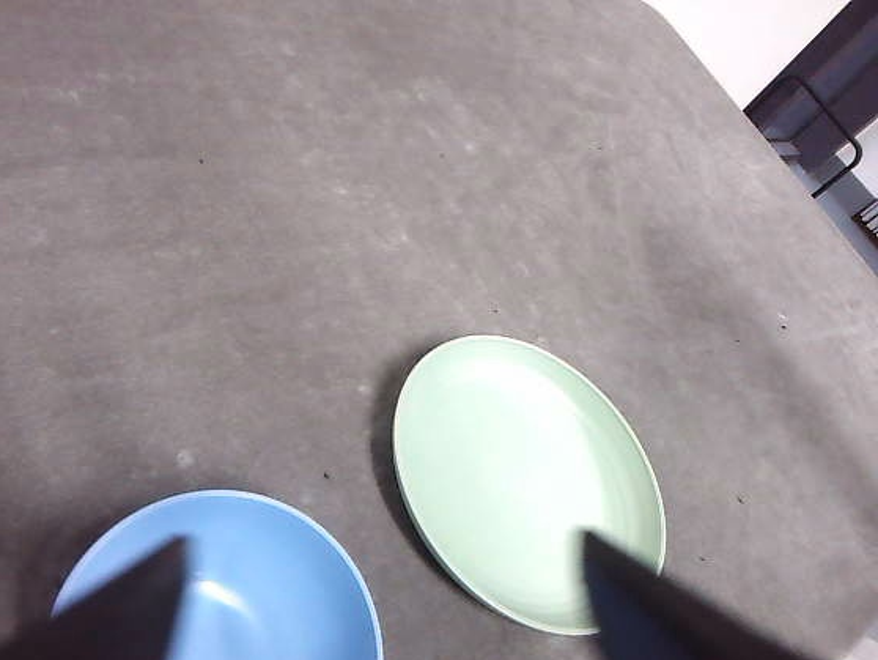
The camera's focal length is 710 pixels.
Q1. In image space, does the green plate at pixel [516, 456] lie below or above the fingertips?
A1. Above

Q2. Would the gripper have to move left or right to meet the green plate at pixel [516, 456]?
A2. Right

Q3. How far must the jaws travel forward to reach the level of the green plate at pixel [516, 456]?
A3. 12.6 in

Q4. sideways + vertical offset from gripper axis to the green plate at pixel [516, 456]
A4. 3.4 in right, 5.6 in down

